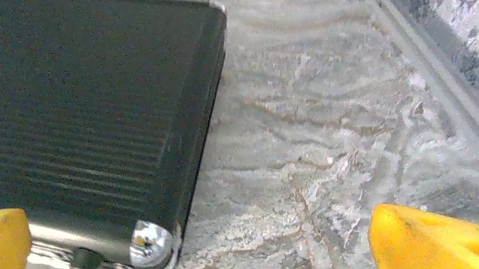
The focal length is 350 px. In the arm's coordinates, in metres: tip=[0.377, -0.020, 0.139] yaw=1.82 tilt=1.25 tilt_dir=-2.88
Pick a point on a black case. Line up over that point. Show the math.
Black case: pixel (62, 119)
Where the gripper would land: below the picture
Gap right in the picture ≈ -0.081 m
Gap up in the picture ≈ 0.091 m
Picture right, in the arm's axes = (cos(yaw), sin(yaw)) = (cos(1.82), sin(1.82)) = (-0.247, 0.969)
Picture up, in the arm's axes = (-sin(yaw), cos(yaw)) = (-0.969, -0.247)
Move = gap right × picture right + gap up × picture up = -0.081 × (-0.247, 0.969) + 0.091 × (-0.969, -0.247) = (-0.068, -0.101) m
Target = tip + move = (0.377, -0.020) + (-0.068, -0.101) = (0.309, -0.121) m
Distance to move = √((-0.068)² + (-0.101)²) = 0.122 m
Already lined up (within 0.02 m)? 0.122 ≥ 0.02, so no
